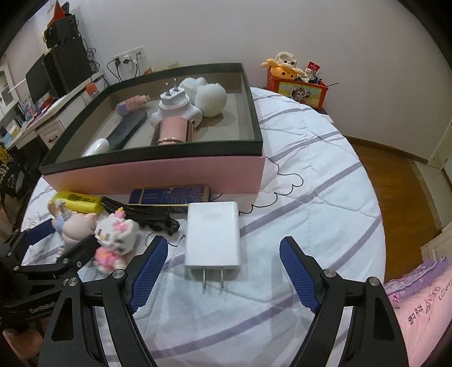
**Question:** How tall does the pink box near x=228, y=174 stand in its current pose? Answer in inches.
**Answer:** Its top is 1.6 in up.

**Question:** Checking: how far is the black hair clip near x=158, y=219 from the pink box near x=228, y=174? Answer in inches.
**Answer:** Around 2.7 in, point to point.

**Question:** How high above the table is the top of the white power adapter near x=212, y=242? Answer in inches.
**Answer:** It reaches 0.7 in.

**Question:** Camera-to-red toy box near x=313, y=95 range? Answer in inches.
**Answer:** Its depth is about 30.1 in.

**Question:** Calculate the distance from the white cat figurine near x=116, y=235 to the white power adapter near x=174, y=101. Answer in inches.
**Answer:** Somewhere around 6.0 in.

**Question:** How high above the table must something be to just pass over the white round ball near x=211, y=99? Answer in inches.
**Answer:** It reaches 1.9 in.

